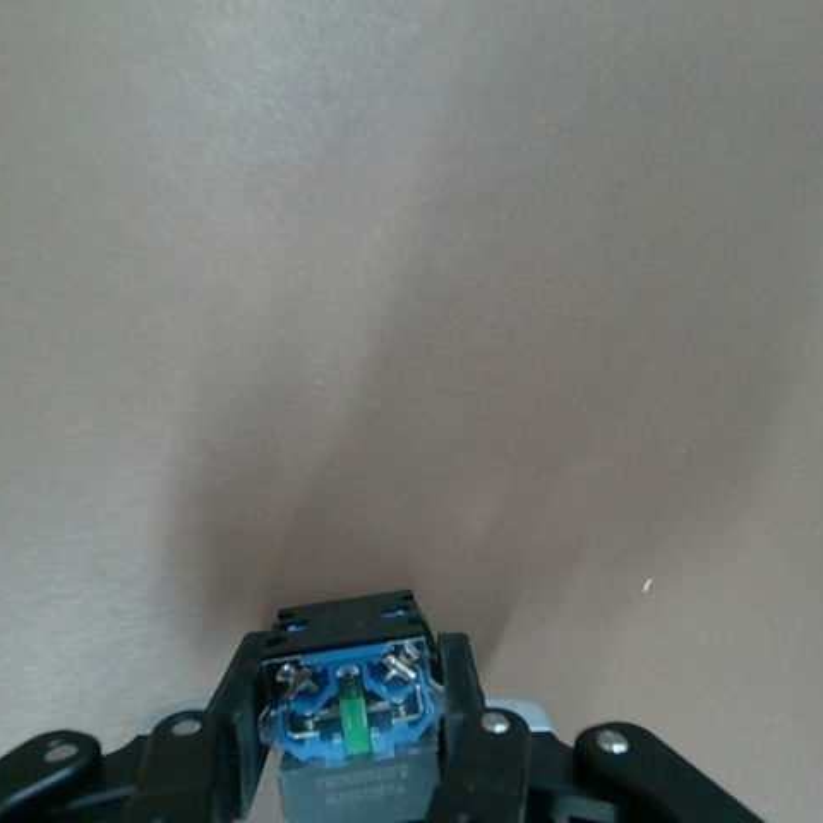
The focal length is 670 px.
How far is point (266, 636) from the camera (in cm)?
14.2
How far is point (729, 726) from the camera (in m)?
0.17
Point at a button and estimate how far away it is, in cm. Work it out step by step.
Position in the image: (348, 712)
Endpoints: (347, 665), (359, 755)
Span in the image = √((359 − 347)² + (755 − 665)²) = 91 px
Real span ≈ 1.7 cm
Distance = focal length × real span / span in the image = 670 × 1.7 / 91 = 12.5 cm
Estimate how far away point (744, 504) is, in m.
0.17
